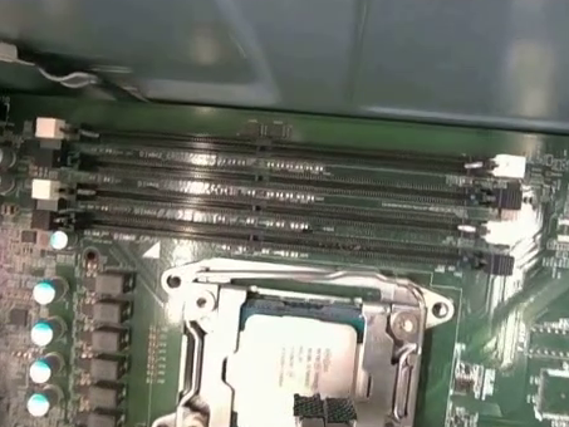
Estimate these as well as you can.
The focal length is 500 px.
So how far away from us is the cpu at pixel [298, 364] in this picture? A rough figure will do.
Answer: About 7 inches
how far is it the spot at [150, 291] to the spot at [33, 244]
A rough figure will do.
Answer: About 2 inches
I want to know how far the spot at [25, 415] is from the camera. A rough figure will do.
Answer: About 7 inches
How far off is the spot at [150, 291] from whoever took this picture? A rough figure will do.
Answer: About 7 inches
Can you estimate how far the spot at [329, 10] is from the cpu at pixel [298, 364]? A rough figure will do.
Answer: About 5 inches
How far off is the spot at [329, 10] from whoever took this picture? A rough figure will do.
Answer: About 3 inches
